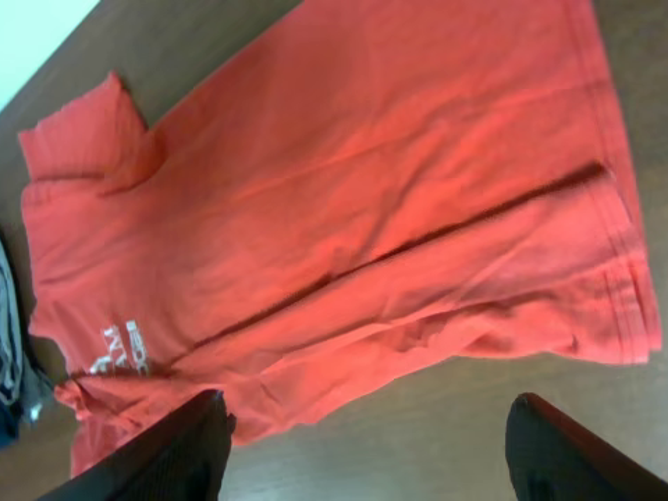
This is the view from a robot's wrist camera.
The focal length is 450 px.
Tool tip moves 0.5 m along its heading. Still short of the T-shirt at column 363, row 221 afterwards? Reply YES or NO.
NO

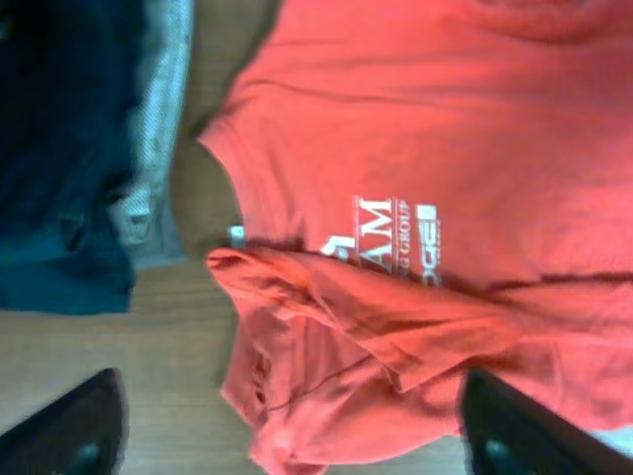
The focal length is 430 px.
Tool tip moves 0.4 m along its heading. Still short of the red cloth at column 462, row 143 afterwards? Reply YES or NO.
NO

